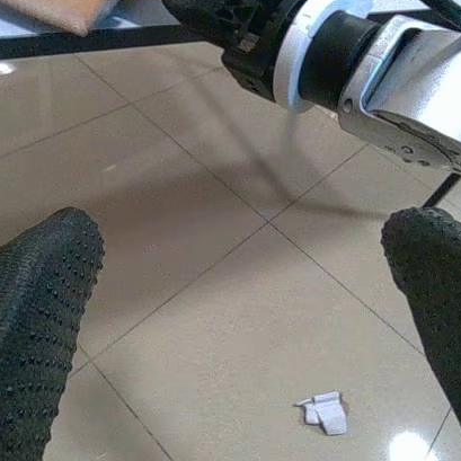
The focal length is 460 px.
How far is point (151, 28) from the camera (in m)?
0.29
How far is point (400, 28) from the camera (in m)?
0.19
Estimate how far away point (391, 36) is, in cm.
19.4
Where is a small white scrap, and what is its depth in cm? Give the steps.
Location: (324, 409)
Edges: (306, 421), (344, 410)
Size in pixels = sqrt((344 - 306)^2 + (421 - 410)^2) = 40 px
Physical size: about 7.1 cm
Distance from the camera = focal length * physical size / size in pixels = 460 * 7.1 / 40 = 81.7 cm
